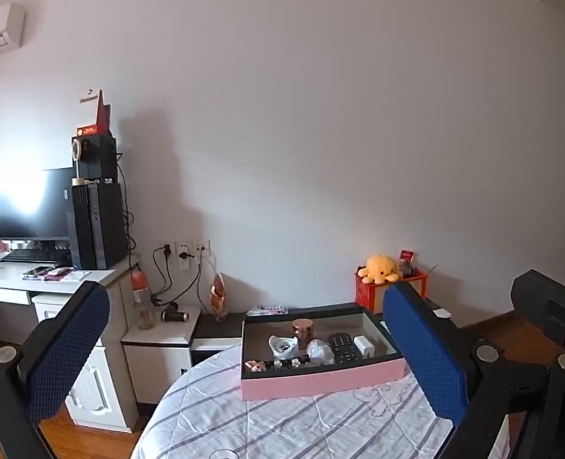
- If you measured straight from the spot at (140, 269) to the spot at (173, 214) with a ruler, what would you get? I need it in m. Just the number.
= 0.33
- If you measured straight from the spot at (173, 275) to the spot at (218, 189) with a ruler, what would you get? I need it in m. Just the number.
= 0.49
- If you measured straight from the spot at (293, 409) to the spot at (383, 244) with a ruler, what would you get? I need it in m. Just the number.
= 1.34
- The spot at (173, 214) and the spot at (293, 409): which of them is farther from the lens?
= spot at (173, 214)
- Camera-to-spot at (218, 189) range? I need it in m. Just the number.
= 1.57
- What's the z-distance of the spot at (140, 269) from the camera? I need it in m. Just the number.
= 1.56
